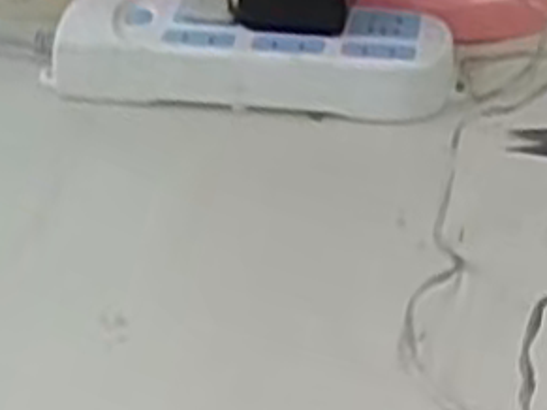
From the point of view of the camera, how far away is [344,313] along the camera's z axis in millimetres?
476

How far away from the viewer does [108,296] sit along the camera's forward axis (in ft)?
1.553

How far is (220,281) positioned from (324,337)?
1.90 inches

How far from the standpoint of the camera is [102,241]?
1.658ft

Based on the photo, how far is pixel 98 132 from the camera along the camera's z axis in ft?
1.941

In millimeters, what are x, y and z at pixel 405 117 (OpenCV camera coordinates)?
(61, -41, 599)

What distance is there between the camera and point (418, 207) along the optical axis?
1.728 feet

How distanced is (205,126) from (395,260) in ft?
0.444

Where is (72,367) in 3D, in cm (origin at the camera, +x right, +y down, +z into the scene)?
(-6.7, 5.5, 44.2)

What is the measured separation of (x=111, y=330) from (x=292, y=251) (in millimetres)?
79

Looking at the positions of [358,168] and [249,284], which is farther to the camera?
[358,168]

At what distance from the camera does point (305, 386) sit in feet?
1.439

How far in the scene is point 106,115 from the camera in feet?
1.983

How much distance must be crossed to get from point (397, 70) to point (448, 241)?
0.116 m

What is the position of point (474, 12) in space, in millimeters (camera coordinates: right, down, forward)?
(104, -100, 667)

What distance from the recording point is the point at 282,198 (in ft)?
1.757

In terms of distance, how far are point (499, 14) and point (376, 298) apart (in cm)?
24.2

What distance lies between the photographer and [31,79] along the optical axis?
627 millimetres
